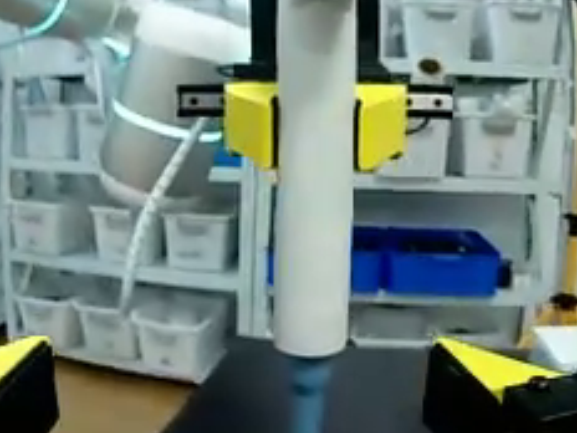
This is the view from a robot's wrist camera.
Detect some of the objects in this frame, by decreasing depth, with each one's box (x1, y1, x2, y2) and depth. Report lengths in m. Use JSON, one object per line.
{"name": "white storage bin", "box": [20, 105, 75, 159], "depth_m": 2.233}
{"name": "white storage bin", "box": [10, 199, 90, 256], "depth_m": 2.188}
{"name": "white storage bin", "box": [90, 207, 164, 264], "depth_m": 2.135}
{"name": "white storage bin", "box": [72, 105, 107, 164], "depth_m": 2.132}
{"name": "white storage bin", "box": [75, 296, 139, 361], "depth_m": 2.095}
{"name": "white storage bin", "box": [167, 212, 236, 271], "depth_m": 2.072}
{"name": "white storage bin", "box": [132, 296, 229, 381], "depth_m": 1.998}
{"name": "blue plastic bin", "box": [266, 226, 385, 294], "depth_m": 1.800}
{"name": "blue plastic bin", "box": [381, 226, 502, 299], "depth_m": 1.745}
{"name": "white storage bin", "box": [376, 119, 450, 179], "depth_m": 1.742}
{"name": "white storage bin", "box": [453, 97, 532, 179], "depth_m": 1.717}
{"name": "white storage bin", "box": [485, 0, 562, 65], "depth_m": 1.695}

